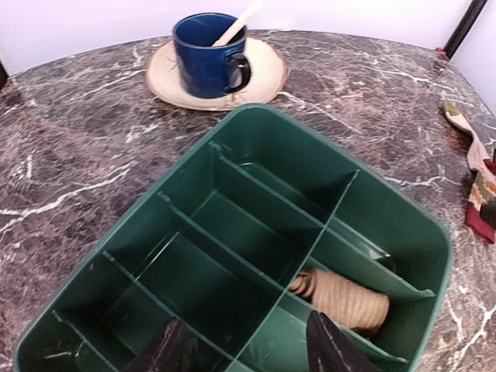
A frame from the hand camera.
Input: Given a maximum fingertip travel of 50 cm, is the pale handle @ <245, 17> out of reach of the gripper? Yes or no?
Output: No.
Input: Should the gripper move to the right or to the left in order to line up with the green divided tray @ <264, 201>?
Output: Right.
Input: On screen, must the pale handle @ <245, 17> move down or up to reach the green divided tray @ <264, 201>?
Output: Down.
